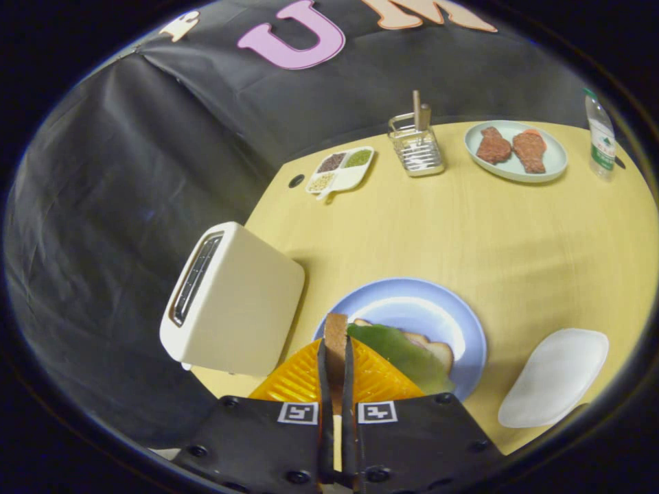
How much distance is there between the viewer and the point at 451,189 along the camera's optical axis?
324 millimetres

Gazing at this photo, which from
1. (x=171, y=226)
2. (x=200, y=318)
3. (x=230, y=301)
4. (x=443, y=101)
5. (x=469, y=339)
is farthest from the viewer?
(x=171, y=226)

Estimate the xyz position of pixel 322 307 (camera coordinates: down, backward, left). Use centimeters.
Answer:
(10.3, -32.6, 1.0)

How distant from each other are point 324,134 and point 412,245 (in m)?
0.596

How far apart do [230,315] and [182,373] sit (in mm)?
635

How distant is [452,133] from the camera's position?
0.397 m

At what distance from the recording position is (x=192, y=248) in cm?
64.1

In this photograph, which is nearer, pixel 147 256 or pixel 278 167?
pixel 147 256

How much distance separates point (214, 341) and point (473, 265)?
0.337 meters

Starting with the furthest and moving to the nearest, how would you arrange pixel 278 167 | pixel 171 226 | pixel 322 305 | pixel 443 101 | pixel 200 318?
pixel 278 167
pixel 171 226
pixel 443 101
pixel 322 305
pixel 200 318

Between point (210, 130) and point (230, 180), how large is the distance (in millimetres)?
255

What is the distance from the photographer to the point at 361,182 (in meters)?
0.460

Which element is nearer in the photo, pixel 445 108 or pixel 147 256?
pixel 445 108

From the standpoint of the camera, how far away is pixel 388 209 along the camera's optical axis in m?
0.375

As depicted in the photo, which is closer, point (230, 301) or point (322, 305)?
point (230, 301)

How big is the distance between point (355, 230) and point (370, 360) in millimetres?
298

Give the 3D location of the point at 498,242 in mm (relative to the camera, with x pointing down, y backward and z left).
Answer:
(-9, -233, -219)

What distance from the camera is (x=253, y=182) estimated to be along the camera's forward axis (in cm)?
81.4

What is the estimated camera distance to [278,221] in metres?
0.547

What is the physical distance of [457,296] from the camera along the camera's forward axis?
0.209m

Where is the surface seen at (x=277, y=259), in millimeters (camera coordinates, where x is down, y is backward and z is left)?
(21, -322, 76)

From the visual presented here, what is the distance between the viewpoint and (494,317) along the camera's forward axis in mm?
187

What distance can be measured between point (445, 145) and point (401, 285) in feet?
1.207
